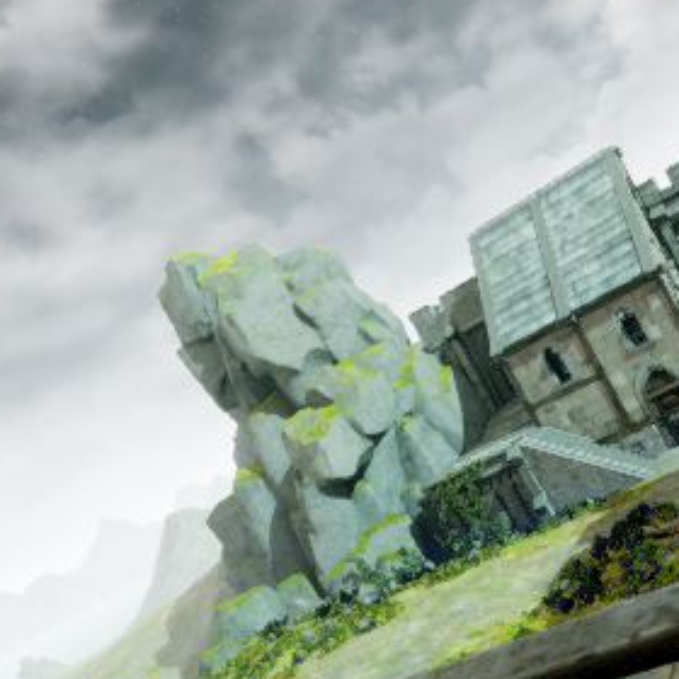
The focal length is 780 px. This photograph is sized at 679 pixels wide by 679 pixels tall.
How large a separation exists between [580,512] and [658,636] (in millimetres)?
28008

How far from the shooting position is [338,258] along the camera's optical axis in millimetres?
46115

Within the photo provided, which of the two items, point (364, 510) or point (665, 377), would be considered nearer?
point (665, 377)

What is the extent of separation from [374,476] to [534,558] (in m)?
11.9

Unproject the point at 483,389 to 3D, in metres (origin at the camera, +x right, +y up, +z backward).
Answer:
(7.99, -2.75, -41.34)

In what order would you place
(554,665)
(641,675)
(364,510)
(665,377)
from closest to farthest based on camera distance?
(641,675) → (554,665) → (665,377) → (364,510)

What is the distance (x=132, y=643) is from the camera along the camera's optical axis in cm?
7621

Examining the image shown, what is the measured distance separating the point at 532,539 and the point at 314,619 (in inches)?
389

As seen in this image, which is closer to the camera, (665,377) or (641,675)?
(641,675)

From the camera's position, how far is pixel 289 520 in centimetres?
4385

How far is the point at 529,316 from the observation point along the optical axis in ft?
114

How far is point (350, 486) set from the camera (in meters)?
38.9

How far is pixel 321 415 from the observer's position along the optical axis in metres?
39.6

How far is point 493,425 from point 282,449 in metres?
11.6

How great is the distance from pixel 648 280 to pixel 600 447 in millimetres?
7926

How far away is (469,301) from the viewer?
41204 millimetres

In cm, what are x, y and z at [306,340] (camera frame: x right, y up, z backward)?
(-135, -14, -4274)

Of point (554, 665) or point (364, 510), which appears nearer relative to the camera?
point (554, 665)

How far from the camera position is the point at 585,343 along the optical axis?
3319cm

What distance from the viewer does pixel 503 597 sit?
26.4 metres

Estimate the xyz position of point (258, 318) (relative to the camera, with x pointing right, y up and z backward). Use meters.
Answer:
(-3.87, 1.02, -43.34)

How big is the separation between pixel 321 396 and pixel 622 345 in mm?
15391

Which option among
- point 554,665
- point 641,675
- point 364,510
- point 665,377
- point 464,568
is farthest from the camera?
point 364,510
